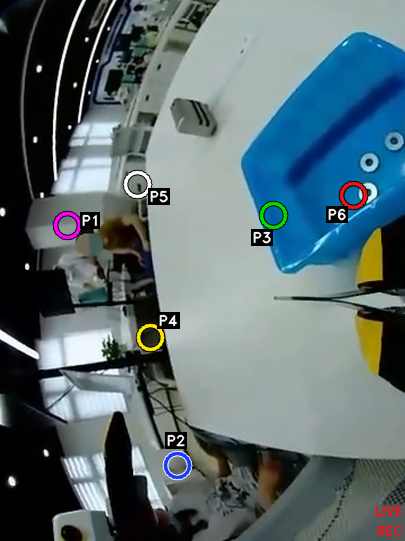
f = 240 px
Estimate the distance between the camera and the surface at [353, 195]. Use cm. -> 15
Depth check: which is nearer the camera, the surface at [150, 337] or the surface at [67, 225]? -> surface at [150, 337]
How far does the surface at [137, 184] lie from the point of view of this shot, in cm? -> 306
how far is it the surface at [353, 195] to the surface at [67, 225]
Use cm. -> 385
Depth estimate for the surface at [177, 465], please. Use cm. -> 308
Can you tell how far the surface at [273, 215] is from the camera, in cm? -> 18
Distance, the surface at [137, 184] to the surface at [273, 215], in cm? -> 325
